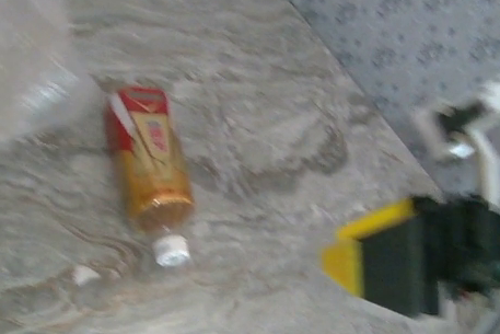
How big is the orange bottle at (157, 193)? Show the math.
Physical size ≈ 18.4 cm
Edges: (128, 88), (177, 265)
Apparent size = √((177 − 128)² + (265 − 88)²) = 184 px
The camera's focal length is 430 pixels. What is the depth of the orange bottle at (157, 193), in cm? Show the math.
Depth = focal length × physical size ÷ apparent size = 430 × 18.4 ÷ 184 = 43.0 cm
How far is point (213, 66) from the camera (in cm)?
61.1
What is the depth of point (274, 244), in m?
0.498
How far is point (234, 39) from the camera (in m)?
0.666
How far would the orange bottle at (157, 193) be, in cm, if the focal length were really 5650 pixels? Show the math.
Depth = focal length × physical size ÷ apparent size = 5650 × 18.4 ÷ 184 = 565.0 cm
